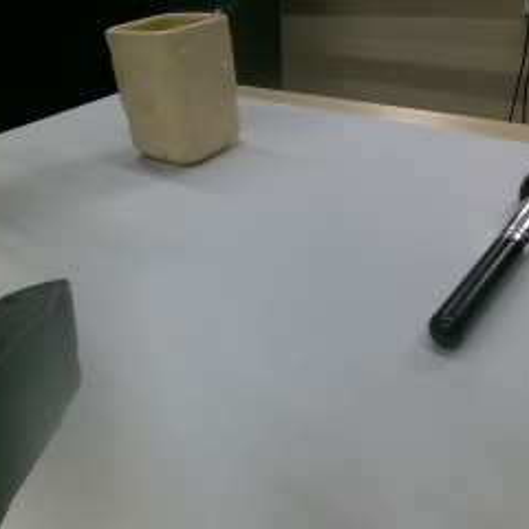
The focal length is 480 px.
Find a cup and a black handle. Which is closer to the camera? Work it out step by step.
Cup: at (173, 49), depth ≈ 35.6 cm
Black handle: at (457, 311), depth ≈ 21.5 cm
Depths: 21.5 < 35.6
Closer: black handle
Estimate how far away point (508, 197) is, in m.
0.319
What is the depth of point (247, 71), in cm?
125.4
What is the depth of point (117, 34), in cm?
37.2
